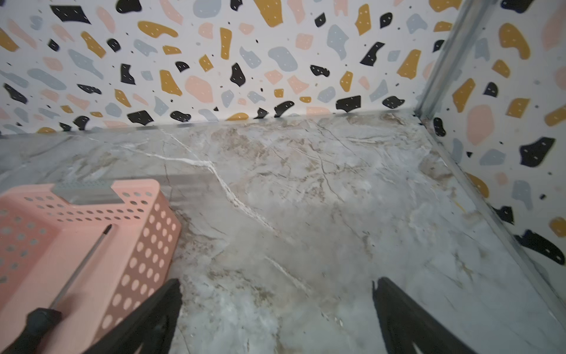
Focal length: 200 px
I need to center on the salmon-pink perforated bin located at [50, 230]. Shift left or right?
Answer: The answer is left.
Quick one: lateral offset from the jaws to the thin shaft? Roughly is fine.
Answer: Should be 0.24 meters left.
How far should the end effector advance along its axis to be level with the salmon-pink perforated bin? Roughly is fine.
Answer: 0.16 meters forward.
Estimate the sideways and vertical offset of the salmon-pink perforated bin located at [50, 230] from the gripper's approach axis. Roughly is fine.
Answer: Move the gripper 0.32 meters left and 0.11 meters down.
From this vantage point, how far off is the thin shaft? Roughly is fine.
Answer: 0.28 meters or so.
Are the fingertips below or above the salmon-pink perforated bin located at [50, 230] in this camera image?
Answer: In the camera image, the fingertips are below the salmon-pink perforated bin located at [50, 230].
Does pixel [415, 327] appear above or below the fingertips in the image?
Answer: In the image, pixel [415, 327] is below the fingertips.
